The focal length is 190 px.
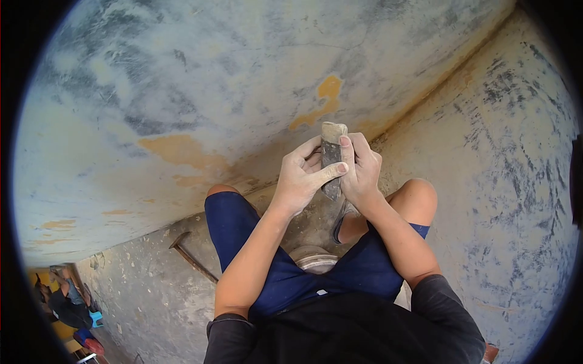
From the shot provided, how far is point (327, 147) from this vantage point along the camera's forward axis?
27.5 cm

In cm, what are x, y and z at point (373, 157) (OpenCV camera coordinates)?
(11.1, -3.7, 26.2)

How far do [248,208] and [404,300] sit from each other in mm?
485

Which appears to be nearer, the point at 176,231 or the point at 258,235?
the point at 258,235

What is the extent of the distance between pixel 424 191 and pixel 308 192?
0.934 ft

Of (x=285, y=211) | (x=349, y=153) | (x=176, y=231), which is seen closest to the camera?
(x=349, y=153)

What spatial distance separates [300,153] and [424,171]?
487 millimetres

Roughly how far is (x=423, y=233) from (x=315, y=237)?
0.605 m

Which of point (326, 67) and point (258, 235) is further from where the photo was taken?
point (258, 235)

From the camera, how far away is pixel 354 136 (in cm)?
26.3

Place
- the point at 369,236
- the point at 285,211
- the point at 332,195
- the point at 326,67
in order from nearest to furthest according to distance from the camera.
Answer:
the point at 326,67 < the point at 285,211 < the point at 332,195 < the point at 369,236

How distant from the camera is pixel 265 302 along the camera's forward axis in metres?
0.355

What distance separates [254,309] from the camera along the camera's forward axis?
34.2 cm

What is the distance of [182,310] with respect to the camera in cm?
77.3

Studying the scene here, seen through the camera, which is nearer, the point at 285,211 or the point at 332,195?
the point at 285,211

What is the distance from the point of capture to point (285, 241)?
870 millimetres

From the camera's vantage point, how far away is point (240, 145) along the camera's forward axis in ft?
1.136

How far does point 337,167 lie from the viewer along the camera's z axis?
272 mm

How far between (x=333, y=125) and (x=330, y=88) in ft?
0.204

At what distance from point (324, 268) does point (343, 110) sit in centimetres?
44.8

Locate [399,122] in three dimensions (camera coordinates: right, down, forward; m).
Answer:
(0.358, -0.216, 0.577)

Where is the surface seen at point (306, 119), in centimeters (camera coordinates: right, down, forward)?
(1.4, -12.2, 34.7)

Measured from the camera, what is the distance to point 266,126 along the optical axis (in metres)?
0.316
